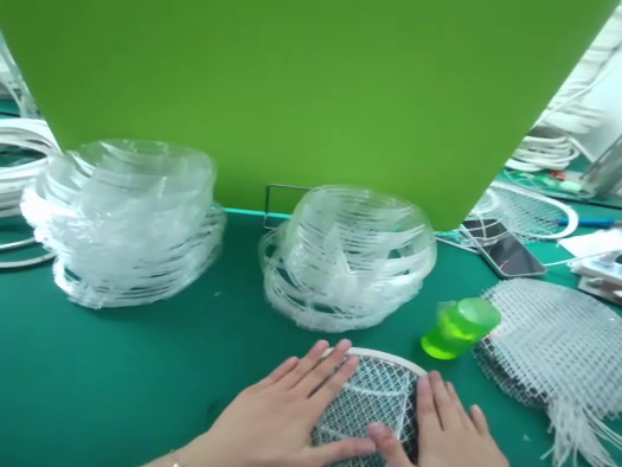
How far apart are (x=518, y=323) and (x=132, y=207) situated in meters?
0.473

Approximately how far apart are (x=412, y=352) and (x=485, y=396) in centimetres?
9.7

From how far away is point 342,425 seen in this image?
12.09 inches

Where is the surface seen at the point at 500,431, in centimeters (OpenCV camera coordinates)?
(19.5, 26.6, 33.7)

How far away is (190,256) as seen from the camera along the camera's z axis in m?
0.454

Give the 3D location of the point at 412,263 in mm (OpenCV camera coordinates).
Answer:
(116, 47, 424)

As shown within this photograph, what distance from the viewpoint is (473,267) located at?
0.567 m

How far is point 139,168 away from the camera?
0.491m

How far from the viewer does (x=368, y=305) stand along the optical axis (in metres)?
0.400

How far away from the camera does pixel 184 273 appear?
0.448 m

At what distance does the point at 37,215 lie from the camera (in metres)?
0.359

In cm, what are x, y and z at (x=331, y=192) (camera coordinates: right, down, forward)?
(2.7, -6.8, 51.4)

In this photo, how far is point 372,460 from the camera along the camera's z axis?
276mm

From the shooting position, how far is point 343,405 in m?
0.323
